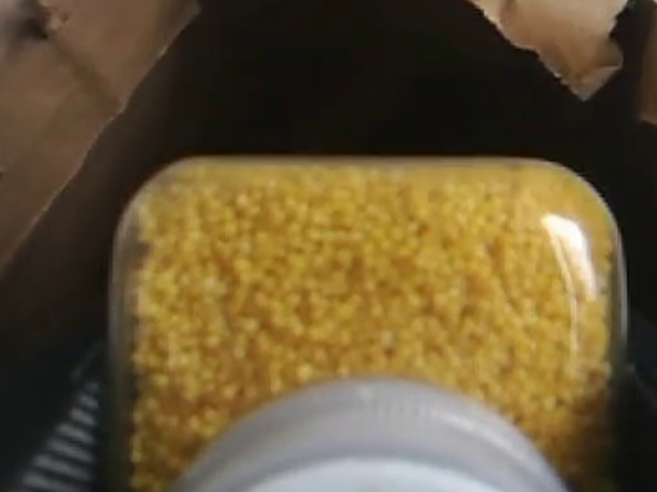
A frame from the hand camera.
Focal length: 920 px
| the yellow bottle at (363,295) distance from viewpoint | 10cm. |
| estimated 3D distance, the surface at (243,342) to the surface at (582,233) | 4cm. |
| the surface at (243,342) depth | 10cm. |
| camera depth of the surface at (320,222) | 10cm. |
